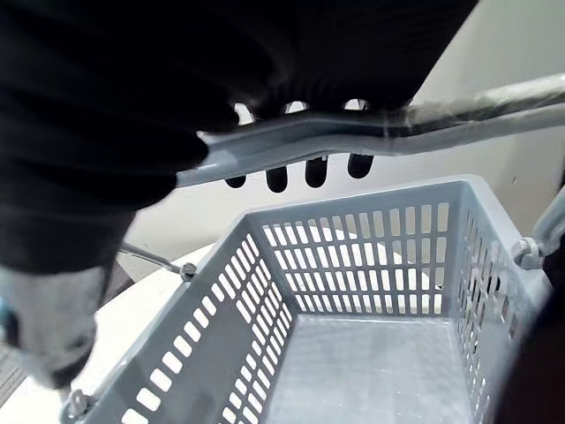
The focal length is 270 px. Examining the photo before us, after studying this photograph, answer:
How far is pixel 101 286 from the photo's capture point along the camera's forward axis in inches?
3.46

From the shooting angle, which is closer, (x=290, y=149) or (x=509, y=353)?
(x=290, y=149)

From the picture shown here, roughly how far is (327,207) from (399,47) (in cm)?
24.4

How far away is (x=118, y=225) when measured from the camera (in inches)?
2.87

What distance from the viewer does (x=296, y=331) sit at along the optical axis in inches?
15.90

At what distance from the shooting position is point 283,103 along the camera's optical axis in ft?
0.26

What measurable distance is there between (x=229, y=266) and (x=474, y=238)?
244 millimetres

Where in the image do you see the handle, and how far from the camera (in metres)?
(353,132), 0.092 metres

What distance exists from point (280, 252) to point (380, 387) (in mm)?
197

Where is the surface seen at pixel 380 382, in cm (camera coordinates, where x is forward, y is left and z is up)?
(31.3, -12.3, -18.9)

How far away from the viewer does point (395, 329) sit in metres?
0.36

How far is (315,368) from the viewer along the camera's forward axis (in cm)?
35.1

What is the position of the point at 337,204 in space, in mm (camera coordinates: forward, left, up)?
(297, -69, 20)

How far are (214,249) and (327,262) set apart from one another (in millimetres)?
146

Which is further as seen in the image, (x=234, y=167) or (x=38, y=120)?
(x=234, y=167)

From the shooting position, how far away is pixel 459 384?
284 millimetres

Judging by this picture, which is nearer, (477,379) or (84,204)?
(84,204)

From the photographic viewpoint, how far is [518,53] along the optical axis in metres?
0.37
